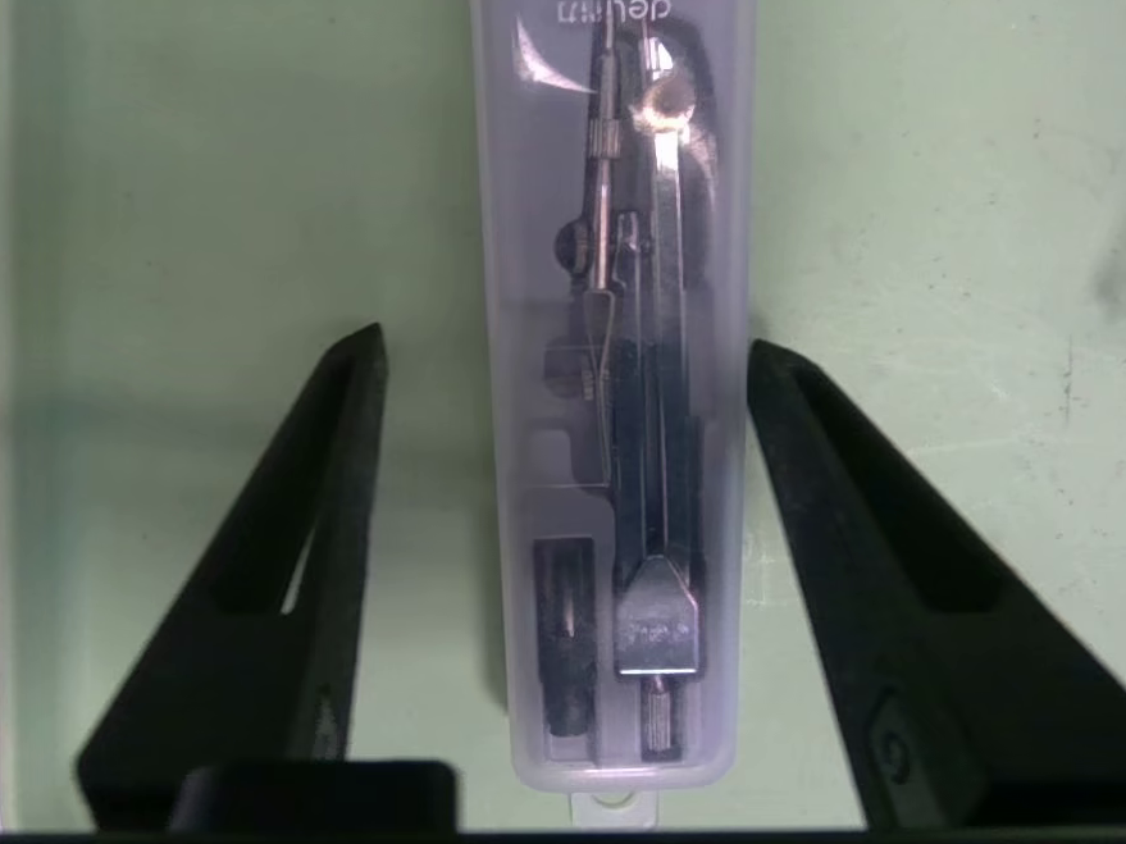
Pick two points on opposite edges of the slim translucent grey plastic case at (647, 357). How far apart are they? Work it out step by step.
Actual span ~ 3.8 cm
Endpoints: (491, 357), (744, 357)
Span in pixels = 744 - 491 = 253 px
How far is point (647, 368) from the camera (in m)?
0.123
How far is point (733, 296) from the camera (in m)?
0.122
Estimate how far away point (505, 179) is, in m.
0.117
